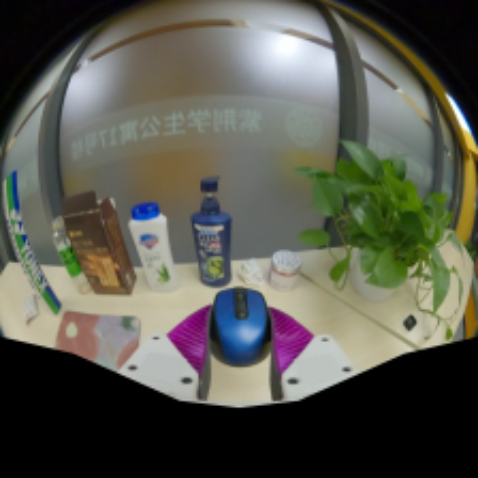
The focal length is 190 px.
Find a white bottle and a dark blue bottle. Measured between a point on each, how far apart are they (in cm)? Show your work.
White bottle: pixel (148, 227), depth: about 31.6 cm
Dark blue bottle: pixel (212, 227), depth: about 34.2 cm
Difference in the image plane: about 11.8 cm
Depth difference = 34.2 - 31.6 = 2.6 cm
Total distance = sqrt(difference in the image plane^2 + depth difference^2) = sqrt(11.8^2 + 2.6^2) = 12.1 cm
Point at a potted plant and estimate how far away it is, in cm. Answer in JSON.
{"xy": [395, 235], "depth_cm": 25.1}
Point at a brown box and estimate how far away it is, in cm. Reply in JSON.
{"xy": [92, 229], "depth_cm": 27.8}
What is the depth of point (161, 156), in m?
0.433
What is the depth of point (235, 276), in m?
0.457
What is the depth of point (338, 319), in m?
0.335
